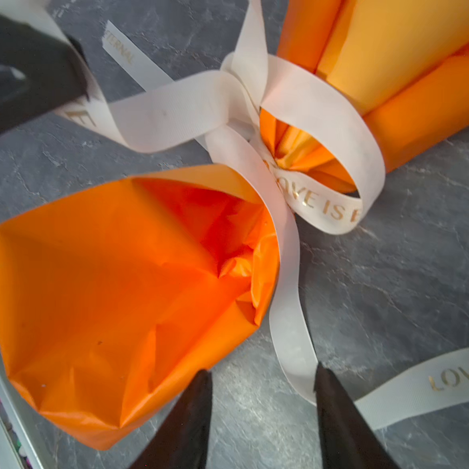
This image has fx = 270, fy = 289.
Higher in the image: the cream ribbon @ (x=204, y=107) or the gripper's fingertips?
the cream ribbon @ (x=204, y=107)
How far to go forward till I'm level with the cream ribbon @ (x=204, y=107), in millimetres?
~90 mm
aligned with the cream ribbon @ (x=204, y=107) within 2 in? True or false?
false
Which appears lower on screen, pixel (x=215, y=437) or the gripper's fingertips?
pixel (x=215, y=437)
